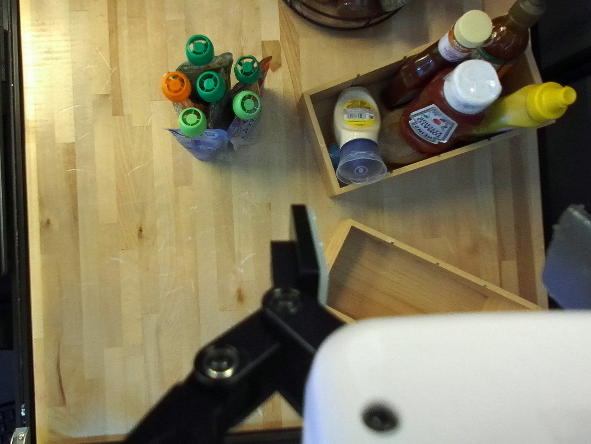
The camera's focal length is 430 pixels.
Q: Estimate depth: the pale squeeze bottle at (358, 132). Report lengths in millimetres. Leave out the unit.
A: 560
Q: I'm wondering how far the ketchup bottle at (440, 111) is from the pale squeeze bottle at (358, 132). Report lengths in millimetres. Leave out the unit.
A: 101
Q: From the camera's viewpoint, is the ketchup bottle at (440, 111) closer in than the spot at pixel (507, 242)?
A: yes
Q: Find which of the spot at pixel (337, 112) and the spot at pixel (582, 66) lies farther from the camera.
A: spot at pixel (582, 66)
